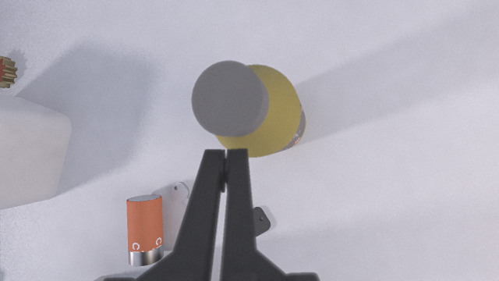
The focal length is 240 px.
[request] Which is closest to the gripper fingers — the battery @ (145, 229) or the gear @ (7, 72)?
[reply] the battery
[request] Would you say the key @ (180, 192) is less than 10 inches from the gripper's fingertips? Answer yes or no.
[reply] yes
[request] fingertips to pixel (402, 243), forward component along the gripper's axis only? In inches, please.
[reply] 1.2 inches
